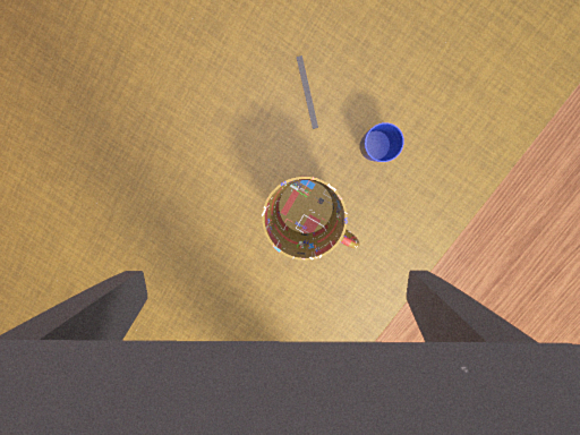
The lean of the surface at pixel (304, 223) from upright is 90°.
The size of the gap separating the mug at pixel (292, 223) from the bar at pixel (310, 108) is 0.07 m.
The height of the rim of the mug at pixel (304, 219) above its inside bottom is 0.11 m.
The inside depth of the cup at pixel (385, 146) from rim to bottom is 0.05 m.
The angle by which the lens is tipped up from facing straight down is 10°.
